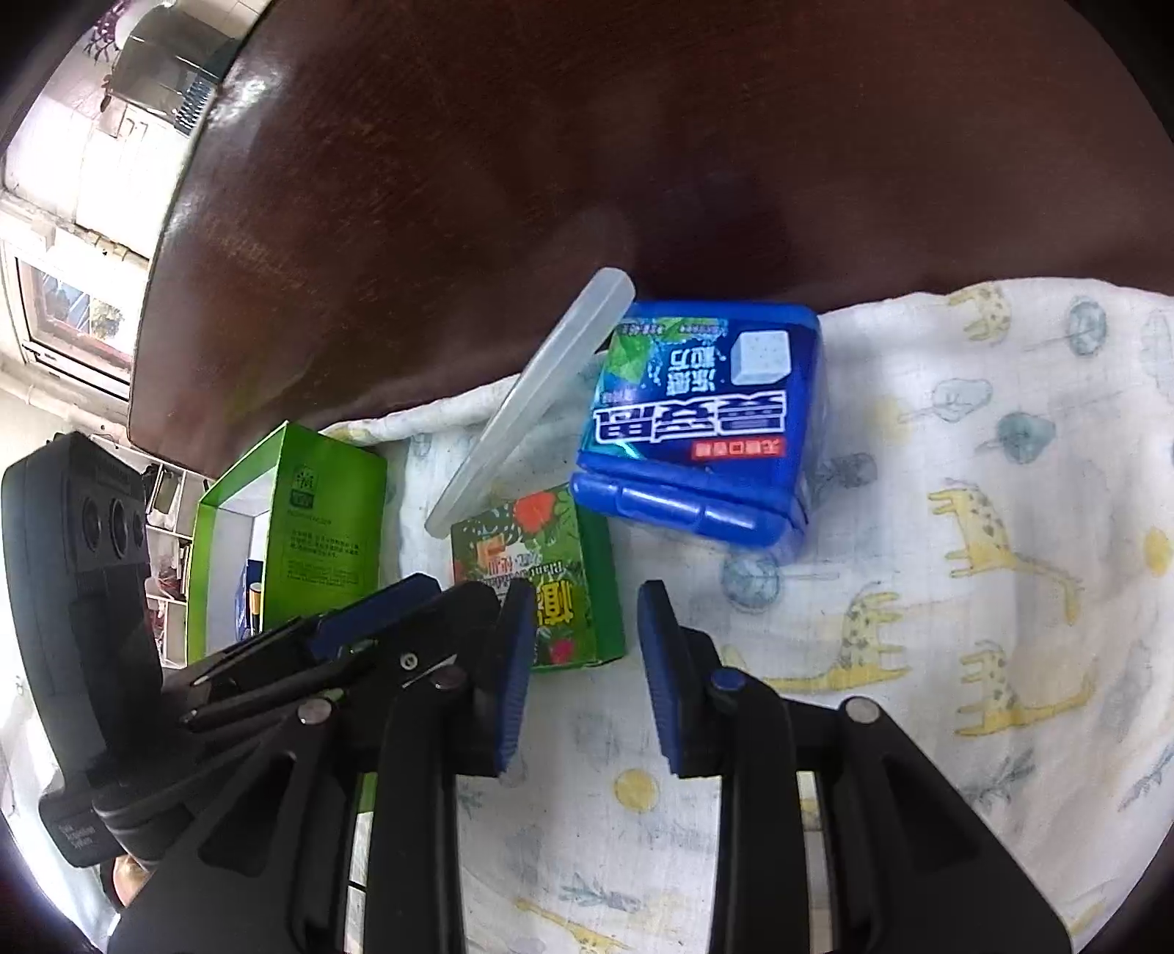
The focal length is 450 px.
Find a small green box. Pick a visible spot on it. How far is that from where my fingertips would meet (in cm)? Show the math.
Where the fingertips would meet: at (592, 609), depth: about 12.9 cm
Small green box: at (540, 538), depth: about 15.5 cm
Ahead = object depth - fingertip depth = 15.5 - 12.9 = 2.6 cm
Right of the fingertips: about -1.8 cm
Down from the fingertips: about -1.8 cm
Distance = sqrt(ahead^2 + right^2 + down^2) = sqrt(2.6^2 + (-1.8)^2 + (-1.8)^2) = 3.6 cm
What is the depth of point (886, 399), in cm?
11.9
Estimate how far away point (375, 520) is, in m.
0.23
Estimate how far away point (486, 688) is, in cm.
7.7
